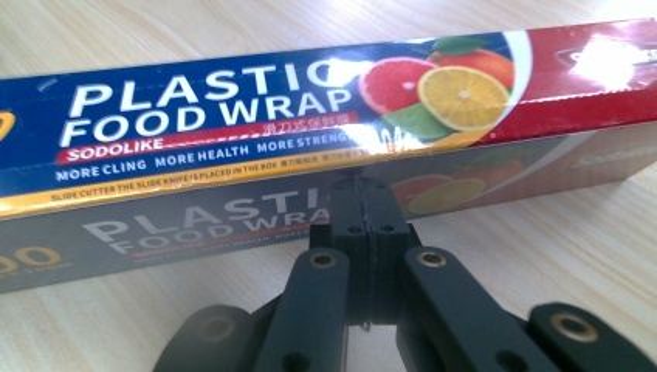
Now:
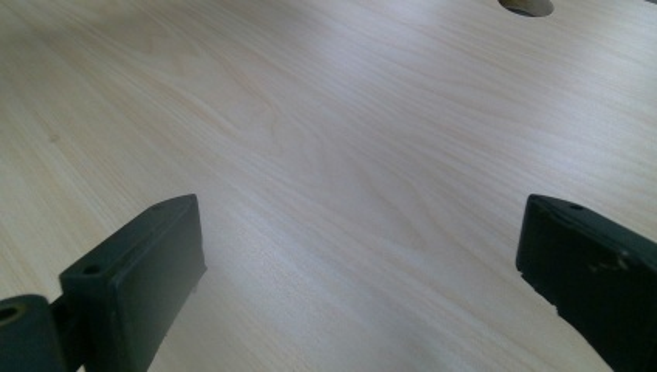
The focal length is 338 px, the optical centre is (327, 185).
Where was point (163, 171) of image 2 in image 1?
hidden
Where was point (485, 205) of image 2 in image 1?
hidden
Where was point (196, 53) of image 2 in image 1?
out of view
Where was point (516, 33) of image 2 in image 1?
out of view
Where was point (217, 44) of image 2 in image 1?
out of view
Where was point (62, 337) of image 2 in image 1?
on the gripper
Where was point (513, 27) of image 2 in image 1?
out of view
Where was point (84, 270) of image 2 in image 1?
on the gripper
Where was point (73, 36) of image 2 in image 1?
out of view
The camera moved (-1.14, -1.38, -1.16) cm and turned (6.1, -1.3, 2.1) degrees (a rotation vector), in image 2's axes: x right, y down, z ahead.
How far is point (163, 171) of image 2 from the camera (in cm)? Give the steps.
Same point in image 1: hidden, so can't triangulate
Depth by eye ~ 18.9 cm
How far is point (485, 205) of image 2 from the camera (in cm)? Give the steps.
Same point in image 1: hidden, so can't triangulate
Depth by eye ~ 18.1 cm
